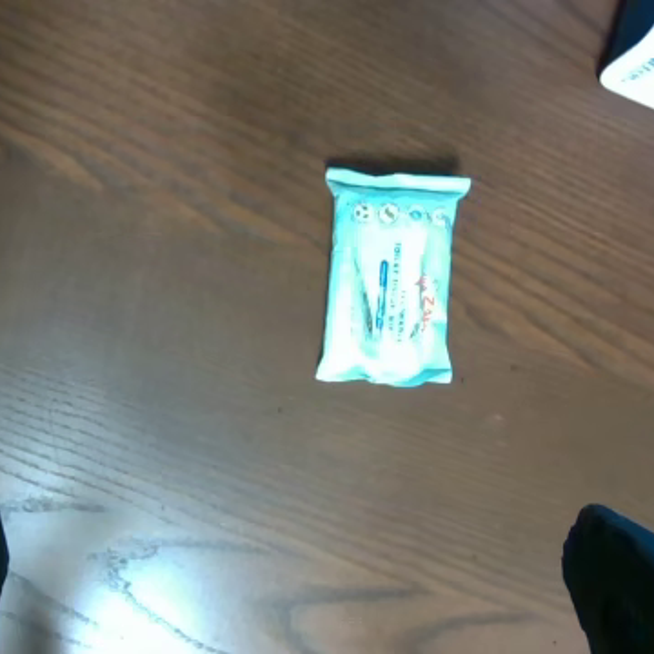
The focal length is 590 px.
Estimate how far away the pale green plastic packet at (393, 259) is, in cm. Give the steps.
Physical size: about 12.8 cm
Edge pixels: (386, 383), (399, 175)
Size in pixels = sqrt((399 - 386)^2 + (383 - 175)^2) = 208 px
Distance from the camera = focal length * physical size / size in pixels = 590 * 12.8 / 208 = 36.3 cm
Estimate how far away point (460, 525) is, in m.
0.407
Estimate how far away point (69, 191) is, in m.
0.346
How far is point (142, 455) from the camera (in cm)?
36.4
